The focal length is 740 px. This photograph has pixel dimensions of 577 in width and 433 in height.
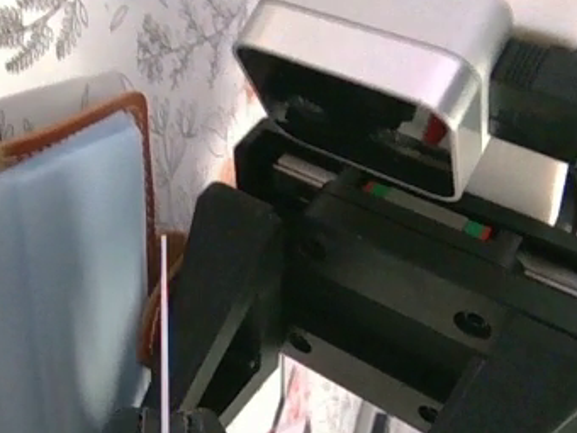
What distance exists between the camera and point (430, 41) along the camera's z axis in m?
0.118

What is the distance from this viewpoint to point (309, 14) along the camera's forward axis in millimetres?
123

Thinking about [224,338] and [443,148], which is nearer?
[443,148]

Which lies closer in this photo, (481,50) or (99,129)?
(481,50)

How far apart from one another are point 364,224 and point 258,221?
2.4 cm

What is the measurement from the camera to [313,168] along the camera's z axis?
190 mm

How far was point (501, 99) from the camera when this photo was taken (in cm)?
12.7

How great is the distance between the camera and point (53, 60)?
0.143 m

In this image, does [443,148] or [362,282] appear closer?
[443,148]

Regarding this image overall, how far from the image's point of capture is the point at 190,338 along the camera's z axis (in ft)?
0.539

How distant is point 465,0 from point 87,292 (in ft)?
0.284

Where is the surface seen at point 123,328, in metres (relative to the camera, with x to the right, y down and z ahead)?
(-0.036, 0.024, 0.158)

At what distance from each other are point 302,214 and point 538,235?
0.164 feet

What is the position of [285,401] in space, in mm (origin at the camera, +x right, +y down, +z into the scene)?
(-3, 85, 350)

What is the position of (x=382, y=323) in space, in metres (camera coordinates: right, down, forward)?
(0.023, 0.027, 0.197)

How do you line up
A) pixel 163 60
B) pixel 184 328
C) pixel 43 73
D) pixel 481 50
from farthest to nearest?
pixel 163 60 > pixel 184 328 > pixel 43 73 > pixel 481 50

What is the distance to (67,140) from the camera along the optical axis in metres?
0.142

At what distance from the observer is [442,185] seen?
0.155m

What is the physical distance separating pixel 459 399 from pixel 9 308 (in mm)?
87

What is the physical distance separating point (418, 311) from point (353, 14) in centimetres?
7.8

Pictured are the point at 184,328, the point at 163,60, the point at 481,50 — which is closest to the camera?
the point at 481,50

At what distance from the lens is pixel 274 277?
0.606ft

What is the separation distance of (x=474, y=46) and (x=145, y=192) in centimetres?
9.3
